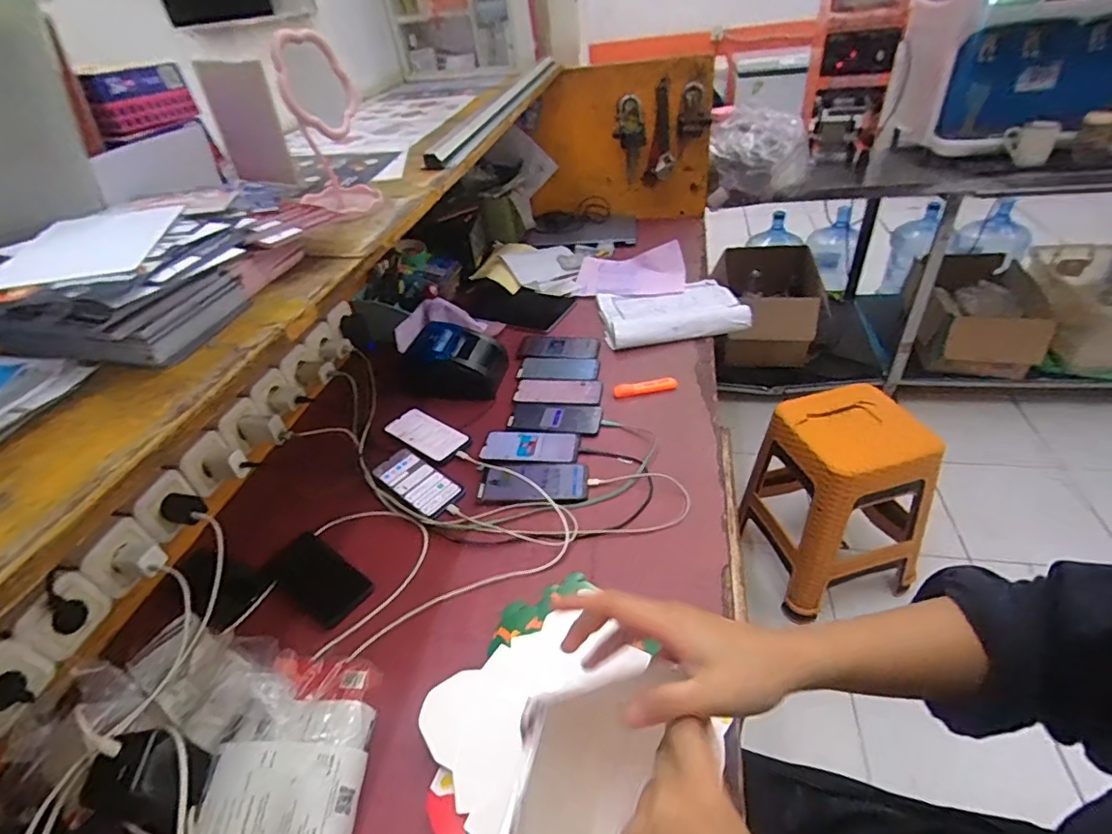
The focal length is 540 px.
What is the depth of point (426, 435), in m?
0.962
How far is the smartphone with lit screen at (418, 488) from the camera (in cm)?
87.9
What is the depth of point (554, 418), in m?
0.968
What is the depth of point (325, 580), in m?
0.741
